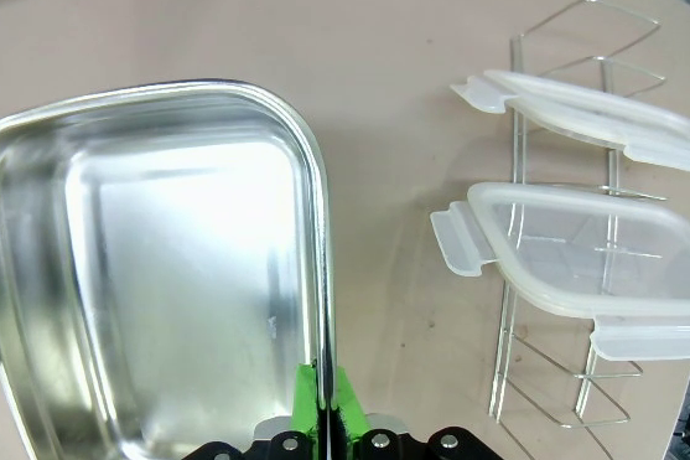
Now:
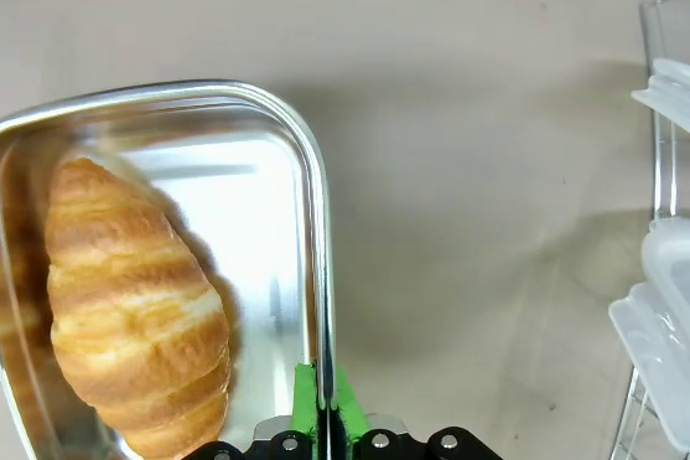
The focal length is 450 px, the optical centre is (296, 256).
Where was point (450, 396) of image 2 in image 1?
[349, 302]
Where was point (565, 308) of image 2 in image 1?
[436, 245]
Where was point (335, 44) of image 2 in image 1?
[286, 62]
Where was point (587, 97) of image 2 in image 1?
[455, 101]
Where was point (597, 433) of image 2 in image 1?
[475, 357]
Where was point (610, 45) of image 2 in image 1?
[477, 67]
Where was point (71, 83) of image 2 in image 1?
[120, 71]
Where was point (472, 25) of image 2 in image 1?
[375, 54]
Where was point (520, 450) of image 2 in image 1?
[408, 359]
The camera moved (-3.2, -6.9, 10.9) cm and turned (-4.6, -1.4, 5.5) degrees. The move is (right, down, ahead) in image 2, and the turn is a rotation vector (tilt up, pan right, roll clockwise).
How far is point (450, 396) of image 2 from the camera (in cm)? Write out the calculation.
In image 1: (349, 302)
Lens distortion: too large to triangulate
Depth ≈ 21.6 cm
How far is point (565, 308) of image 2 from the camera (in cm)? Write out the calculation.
In image 1: (436, 245)
Lens distortion: too large to triangulate
Depth ≈ 20.0 cm
